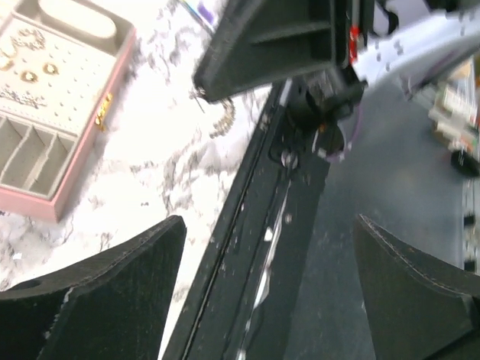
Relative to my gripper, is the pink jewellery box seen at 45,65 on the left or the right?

left

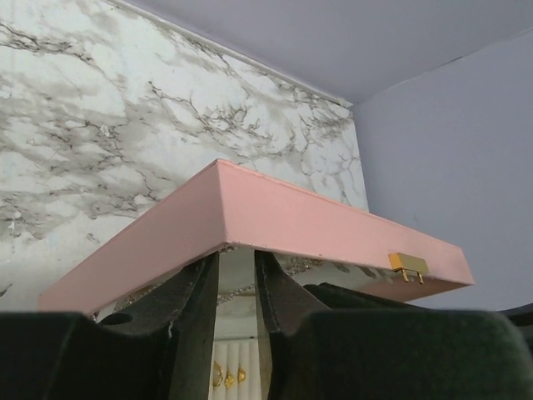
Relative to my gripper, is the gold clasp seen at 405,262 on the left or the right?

right

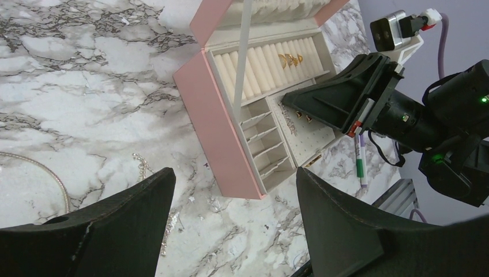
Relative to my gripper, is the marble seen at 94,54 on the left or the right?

left

